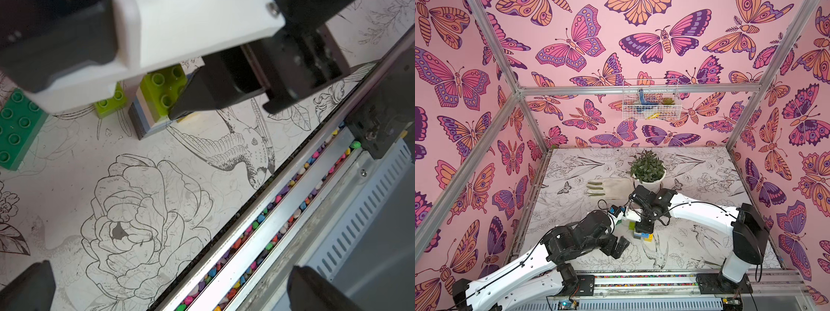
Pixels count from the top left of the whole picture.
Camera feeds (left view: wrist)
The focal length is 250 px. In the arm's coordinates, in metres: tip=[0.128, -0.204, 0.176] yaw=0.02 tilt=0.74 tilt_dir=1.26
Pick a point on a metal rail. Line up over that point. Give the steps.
Metal rail: pixel (252, 254)
Where the gripper would land: (126, 228)
Offset right in the image ≈ 0.141 m
Offset up in the image ≈ -0.032 m
Image right, in the arm's axes = (cos(yaw), sin(yaw)) = (cos(0.02), sin(0.02)) = (1.000, 0.020)
Image up, in the arm's axes = (-sin(yaw), cos(yaw)) = (-0.020, 1.000)
Move = offset right * image right + offset up * image up = 0.141 * (1.000, 0.020) + (-0.032) * (-0.020, 1.000) = (0.142, -0.029) m
New position = tip + move = (0.128, -0.204) + (0.142, -0.029) = (0.270, -0.233) m
Length of the move = sqrt(0.142^2 + (-0.029)^2) = 0.145 m
Lined up before moving (within 0.02 m)? 0.145 >= 0.02, so no
